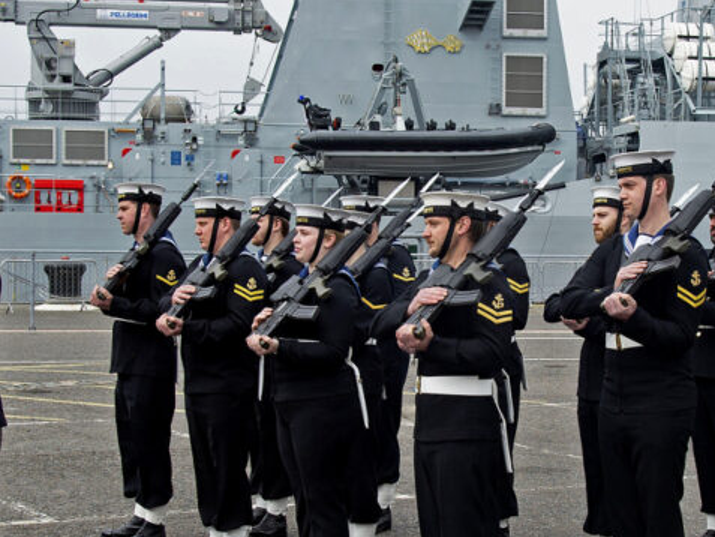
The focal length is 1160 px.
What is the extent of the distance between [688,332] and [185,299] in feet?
8.17

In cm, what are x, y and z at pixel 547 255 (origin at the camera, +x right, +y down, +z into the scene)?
(371, -25, 2231)

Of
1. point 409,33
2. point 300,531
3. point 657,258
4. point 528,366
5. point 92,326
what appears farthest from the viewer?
point 409,33

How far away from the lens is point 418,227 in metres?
22.5

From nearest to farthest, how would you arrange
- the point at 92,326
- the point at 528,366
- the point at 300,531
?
the point at 300,531
the point at 528,366
the point at 92,326

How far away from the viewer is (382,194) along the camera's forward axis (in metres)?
21.1

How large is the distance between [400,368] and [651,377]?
309 centimetres

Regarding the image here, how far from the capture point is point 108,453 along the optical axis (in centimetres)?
885

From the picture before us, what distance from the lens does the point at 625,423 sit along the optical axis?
4448 millimetres

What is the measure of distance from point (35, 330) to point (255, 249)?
11.0 metres

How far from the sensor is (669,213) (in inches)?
189

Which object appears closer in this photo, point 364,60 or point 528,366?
point 528,366

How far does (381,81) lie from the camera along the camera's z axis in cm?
2174

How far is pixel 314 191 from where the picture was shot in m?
22.8

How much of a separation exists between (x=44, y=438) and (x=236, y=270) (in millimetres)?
4354

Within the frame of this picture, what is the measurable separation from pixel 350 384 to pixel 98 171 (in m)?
18.8

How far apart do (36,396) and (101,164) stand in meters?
11.7

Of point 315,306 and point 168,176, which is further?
point 168,176

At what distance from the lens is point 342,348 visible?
16.5 feet

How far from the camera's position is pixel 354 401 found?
5129mm

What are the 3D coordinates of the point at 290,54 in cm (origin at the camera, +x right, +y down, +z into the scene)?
(-134, -428, 2329)

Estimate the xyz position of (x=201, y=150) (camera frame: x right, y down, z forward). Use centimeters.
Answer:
(-304, -231, 2304)

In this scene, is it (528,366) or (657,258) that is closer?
(657,258)
